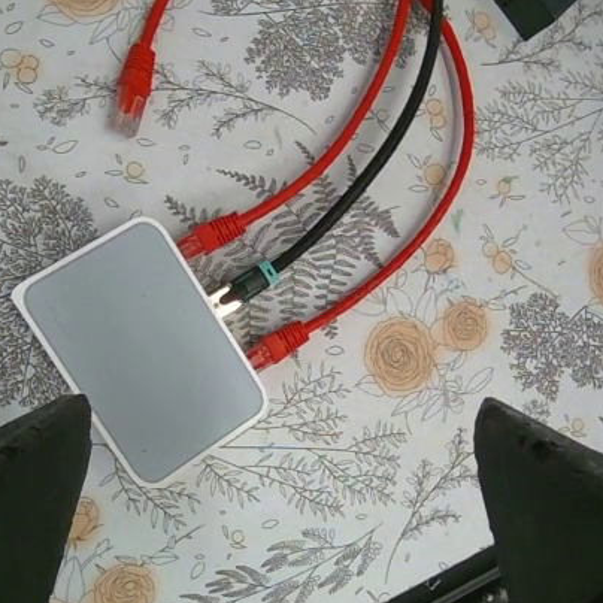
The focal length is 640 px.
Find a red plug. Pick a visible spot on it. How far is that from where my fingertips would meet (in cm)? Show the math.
Where the fingertips would meet: pixel (277, 408), depth ≈ 14.9 cm
Red plug: pixel (141, 60), depth ≈ 29.0 cm
Forward = object depth − fingertip depth = 29.0 − 14.9 = 14.1 cm
Right of the fingertips ≈ -6.4 cm
Down from the fingertips ≈ -14.0 cm
Total distance = √(forward² + right² + down²) = √(14.1² + (-6.4)² + (-14.0)²) = 20.9 cm
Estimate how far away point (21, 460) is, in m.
0.110
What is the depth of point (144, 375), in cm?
27.9
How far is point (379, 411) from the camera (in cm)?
32.7
